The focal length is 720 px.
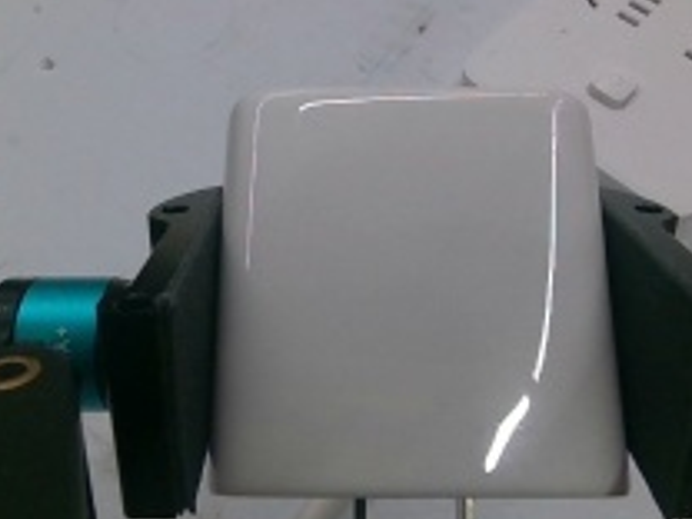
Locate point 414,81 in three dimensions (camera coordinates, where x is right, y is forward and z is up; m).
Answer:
(0.025, 0.267, 0.066)

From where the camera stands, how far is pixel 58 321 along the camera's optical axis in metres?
0.082

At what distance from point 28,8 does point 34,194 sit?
0.094 metres

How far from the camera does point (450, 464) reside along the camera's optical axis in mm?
88

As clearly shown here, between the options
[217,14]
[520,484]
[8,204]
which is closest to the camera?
[520,484]

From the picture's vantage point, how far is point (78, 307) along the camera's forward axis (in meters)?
0.083

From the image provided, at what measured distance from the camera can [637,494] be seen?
0.202 metres

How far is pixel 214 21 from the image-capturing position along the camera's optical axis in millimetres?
287

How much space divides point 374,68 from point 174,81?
77mm

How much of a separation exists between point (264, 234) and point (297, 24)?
21.1 centimetres

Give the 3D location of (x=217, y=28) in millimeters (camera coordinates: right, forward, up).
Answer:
(-51, 286, 93)

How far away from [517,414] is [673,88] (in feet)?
0.566

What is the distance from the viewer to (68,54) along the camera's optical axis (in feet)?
0.939

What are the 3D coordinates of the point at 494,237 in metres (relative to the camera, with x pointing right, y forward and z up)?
(0.019, 0.092, 0.003)

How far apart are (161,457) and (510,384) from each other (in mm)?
42

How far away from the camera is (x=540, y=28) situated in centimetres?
23.6

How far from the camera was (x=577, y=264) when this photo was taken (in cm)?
9.1

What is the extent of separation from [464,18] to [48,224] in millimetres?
173

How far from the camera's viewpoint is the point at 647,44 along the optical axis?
0.230 m

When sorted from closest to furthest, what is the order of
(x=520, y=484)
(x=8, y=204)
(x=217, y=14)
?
(x=520, y=484)
(x=8, y=204)
(x=217, y=14)

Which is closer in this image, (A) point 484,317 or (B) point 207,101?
(A) point 484,317
